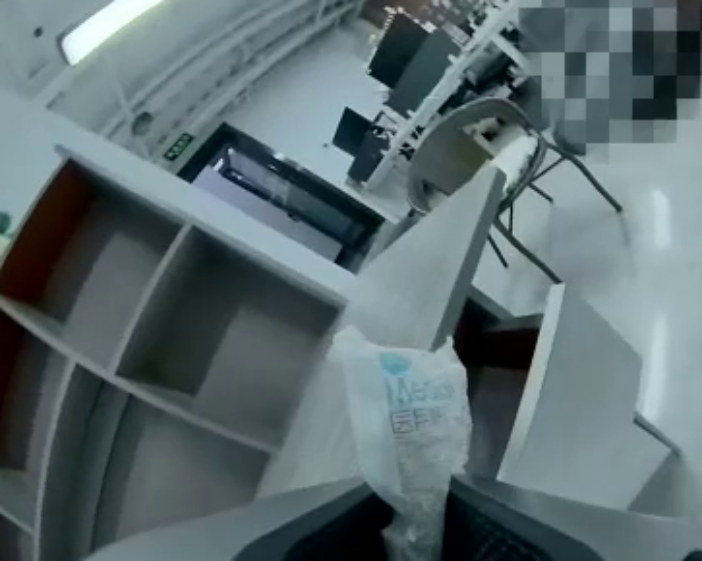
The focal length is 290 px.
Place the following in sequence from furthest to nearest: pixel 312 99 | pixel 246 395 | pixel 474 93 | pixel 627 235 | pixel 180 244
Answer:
pixel 312 99 → pixel 474 93 → pixel 627 235 → pixel 246 395 → pixel 180 244

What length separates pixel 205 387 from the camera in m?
0.508

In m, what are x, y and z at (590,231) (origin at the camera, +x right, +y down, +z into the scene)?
(0.993, -0.253, 0.983)

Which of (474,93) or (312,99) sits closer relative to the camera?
(474,93)

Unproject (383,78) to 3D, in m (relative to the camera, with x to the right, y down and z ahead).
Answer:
(0.200, -1.703, 2.274)

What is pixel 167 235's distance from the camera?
54.5 cm

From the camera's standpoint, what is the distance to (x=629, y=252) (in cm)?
75.6

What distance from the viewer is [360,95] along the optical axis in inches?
155.92

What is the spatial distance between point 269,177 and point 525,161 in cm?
346.1

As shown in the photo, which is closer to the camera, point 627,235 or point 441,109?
point 627,235

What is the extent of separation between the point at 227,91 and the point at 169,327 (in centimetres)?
373.2

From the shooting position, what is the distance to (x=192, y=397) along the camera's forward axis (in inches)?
19.05

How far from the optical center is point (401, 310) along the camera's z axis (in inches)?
8.49

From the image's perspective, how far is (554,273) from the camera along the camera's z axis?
0.985 m

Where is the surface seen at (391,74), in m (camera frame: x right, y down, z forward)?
(0.253, -1.697, 2.202)

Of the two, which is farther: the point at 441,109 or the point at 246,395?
the point at 441,109

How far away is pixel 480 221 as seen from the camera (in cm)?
16.9

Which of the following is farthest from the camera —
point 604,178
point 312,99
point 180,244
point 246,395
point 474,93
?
point 312,99

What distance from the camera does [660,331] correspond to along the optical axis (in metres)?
0.531

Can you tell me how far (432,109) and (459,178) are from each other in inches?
55.61

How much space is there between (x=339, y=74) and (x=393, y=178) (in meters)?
1.791

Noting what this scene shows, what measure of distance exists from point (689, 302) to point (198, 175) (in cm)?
442.2

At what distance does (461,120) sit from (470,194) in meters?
1.189
